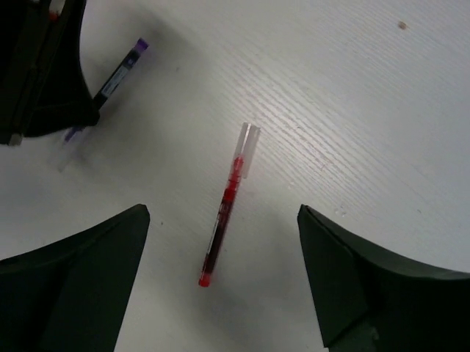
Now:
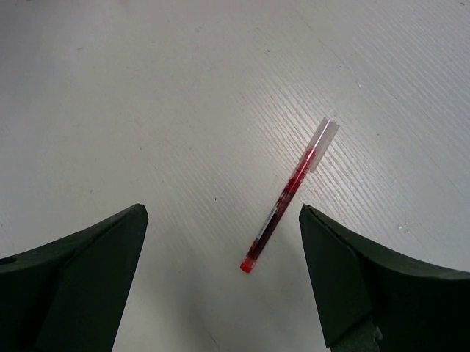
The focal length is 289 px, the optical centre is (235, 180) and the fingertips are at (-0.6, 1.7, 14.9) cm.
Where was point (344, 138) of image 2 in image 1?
[268, 138]
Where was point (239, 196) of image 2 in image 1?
[183, 215]
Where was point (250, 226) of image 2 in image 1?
[198, 241]
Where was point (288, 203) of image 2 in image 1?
[228, 212]
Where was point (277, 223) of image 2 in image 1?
[222, 235]
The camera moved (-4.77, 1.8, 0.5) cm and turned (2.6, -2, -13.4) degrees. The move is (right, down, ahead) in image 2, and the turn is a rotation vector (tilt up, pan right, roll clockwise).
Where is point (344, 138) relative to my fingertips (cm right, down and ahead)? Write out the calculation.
In image 1: (268, 138)
Lens distortion: small
Corrected for the turn = (268, 138) rotated by (-2.6, 2, 13.4) degrees = (285, 161)
Shift in x = 285 - 344 = -59 px
Pixels from centre = 285 - 235 = 50 px
Depth = (focal length × move right - pixels from centre × move ahead) / shift = (289 × (-4.77) - 50 × 0.5) / (-59) = (-1378.53 - 25) / (-59) = -1403.53 / (-59) = 23.8 cm
Right of the camera = (x - centre x) × depth / focal length = (344 - 235) × 23.8 / 289 = 9.0 cm
Down from the camera = (y - centre y) × depth / focal length = (138 - 180) × 23.8 / 289 = -3.5 cm
Offset = (right, down, depth) - fingertips = (9.0, -3.5, 23.8) - (-0.6, 1.7, 14.9) = (9.6, -5.2, 8.9) cm
Would closing now pinch that exact spot? no
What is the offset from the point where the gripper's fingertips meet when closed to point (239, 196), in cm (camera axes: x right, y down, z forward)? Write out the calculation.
In image 1: (183, 215)
Lens distortion: small
Corrected for the turn = (183, 215) rotated by (-2.6, 2, 13.4) degrees = (185, 216)
Shift in x = 185 - 239 = -54 px
Pixels from centre = 185 - 235 = -50 px
Depth = (focal length × move right - pixels from centre × move ahead) / shift = (289 × (-4.77) - (-50) × 0.5) / (-54) = (-1378.53 - (-25)) / (-54) = -1353.53 / (-54) = 25.1 cm
Right of the camera = (x - centre x) × depth / focal length = (239 - 235) × 25.1 / 289 = 0.3 cm
Down from the camera = (y - centre y) × depth / focal length = (196 - 180) × 25.1 / 289 = 1.4 cm
Offset = (right, down, depth) - fingertips = (0.3, 1.4, 25.1) - (-0.6, 1.7, 14.9) = (0.9, -0.3, 10.2) cm
Would closing now pinch that exact spot? no
